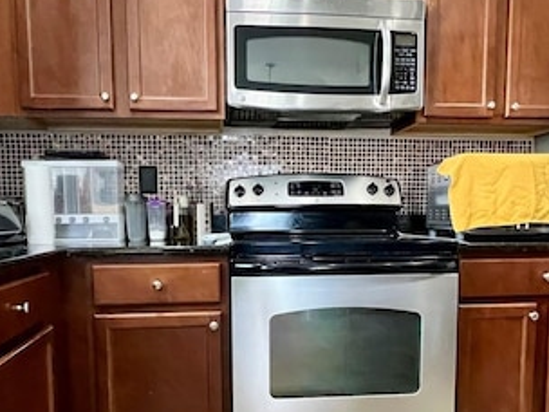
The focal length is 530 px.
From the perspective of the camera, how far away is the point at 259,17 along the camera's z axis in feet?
6.41

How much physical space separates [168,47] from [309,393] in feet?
4.29

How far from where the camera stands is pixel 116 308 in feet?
5.41

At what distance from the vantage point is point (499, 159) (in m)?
1.96

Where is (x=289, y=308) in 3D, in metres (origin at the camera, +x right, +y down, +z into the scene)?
(0.05, 0.34, 1.69)

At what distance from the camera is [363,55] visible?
6.64 ft

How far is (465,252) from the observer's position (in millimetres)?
1818

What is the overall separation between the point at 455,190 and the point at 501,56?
626 mm

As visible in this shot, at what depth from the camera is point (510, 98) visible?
2.18 meters

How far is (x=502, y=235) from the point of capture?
1943 millimetres

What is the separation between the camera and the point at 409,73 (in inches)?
81.0

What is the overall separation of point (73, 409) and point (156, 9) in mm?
1397

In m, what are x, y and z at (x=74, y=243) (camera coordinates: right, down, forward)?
(-0.70, 0.14, 1.82)

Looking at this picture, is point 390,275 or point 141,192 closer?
point 390,275

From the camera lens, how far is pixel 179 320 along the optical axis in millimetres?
1663

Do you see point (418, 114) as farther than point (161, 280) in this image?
Yes

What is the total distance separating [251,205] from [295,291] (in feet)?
1.42

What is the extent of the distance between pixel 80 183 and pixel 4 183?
1.83 ft

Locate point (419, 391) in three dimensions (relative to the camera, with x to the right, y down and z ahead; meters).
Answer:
(0.49, 0.63, 1.74)

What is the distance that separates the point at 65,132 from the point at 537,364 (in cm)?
202

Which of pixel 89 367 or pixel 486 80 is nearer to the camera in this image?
pixel 89 367
